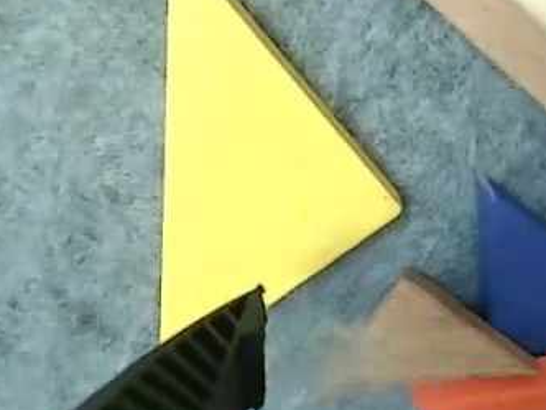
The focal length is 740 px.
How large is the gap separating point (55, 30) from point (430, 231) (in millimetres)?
86

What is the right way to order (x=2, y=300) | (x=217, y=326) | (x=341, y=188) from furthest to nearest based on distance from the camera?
(x=2, y=300), (x=341, y=188), (x=217, y=326)

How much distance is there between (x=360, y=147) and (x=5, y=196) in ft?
0.25

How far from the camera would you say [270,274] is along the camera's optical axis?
0.513 ft

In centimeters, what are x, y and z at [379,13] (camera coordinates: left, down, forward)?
(-2.0, -3.6, 14.0)

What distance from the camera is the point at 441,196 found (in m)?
0.16

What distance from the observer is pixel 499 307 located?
6.21 inches

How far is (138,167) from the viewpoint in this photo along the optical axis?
155 mm

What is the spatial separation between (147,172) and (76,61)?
0.03 m

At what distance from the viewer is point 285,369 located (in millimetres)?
176

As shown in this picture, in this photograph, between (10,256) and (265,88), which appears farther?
(10,256)

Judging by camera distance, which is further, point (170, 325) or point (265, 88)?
point (170, 325)

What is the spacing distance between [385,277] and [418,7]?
59 mm

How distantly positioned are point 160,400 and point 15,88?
0.254 ft

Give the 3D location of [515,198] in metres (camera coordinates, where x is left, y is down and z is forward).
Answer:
(-0.050, -0.001, 0.153)

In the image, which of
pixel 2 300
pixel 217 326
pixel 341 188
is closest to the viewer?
pixel 217 326

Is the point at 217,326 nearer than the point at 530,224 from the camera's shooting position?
Yes

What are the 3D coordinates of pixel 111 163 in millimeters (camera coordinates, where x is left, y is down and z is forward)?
(33, -8, 155)

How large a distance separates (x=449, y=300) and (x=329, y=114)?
0.05 metres

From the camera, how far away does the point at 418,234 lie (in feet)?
0.52

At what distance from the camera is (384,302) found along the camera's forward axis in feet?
0.53

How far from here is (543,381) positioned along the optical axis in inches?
6.16

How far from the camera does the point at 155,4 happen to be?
0.14m
